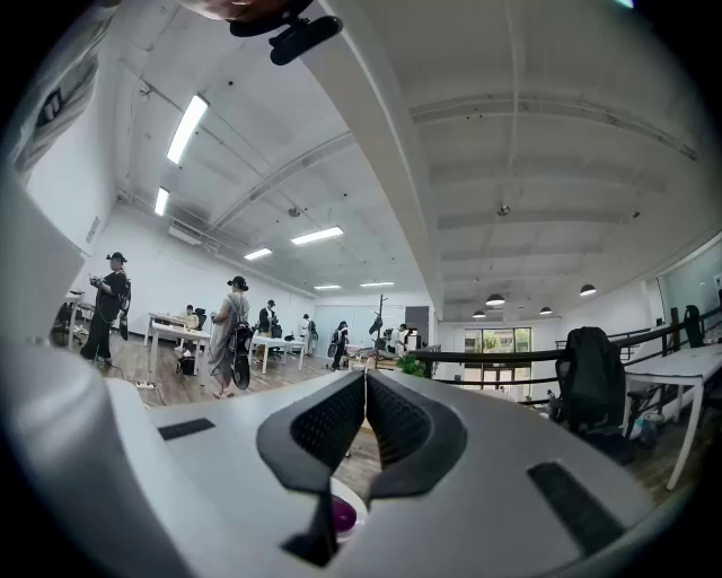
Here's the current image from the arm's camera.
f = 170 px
Now determine: the surface at (x=265, y=340) or the surface at (x=460, y=369), which is farther from the camera?

surface at (x=460, y=369)

Which lies at a shorter distance from the camera: the surface at (x=345, y=131) or the surface at (x=371, y=133)?

surface at (x=371, y=133)

Measure the surface at (x=265, y=340) to the surface at (x=279, y=287), straight line. Report lengths in metres.

3.32

What's the depth of the surface at (x=360, y=169) in this frame? Report lengths in metres.

2.41

So how far away from us is the surface at (x=498, y=334) in this picture? Report lengths in metres.

5.72

Depth reading at the surface at (x=279, y=287)? Report lengths in metres.

6.10

What's the straight distance from the surface at (x=460, y=369) over to the surface at (x=360, y=169)? Report lengths in metres.

7.44

